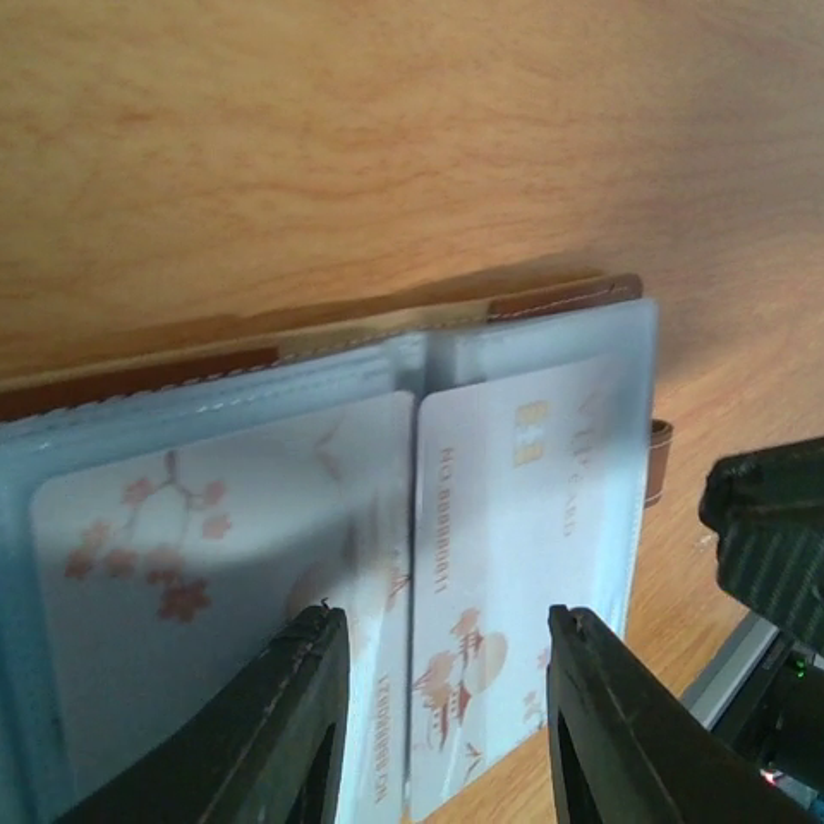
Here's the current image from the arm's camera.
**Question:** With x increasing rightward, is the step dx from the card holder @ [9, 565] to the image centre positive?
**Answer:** yes

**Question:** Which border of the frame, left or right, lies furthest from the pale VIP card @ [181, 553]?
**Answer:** right

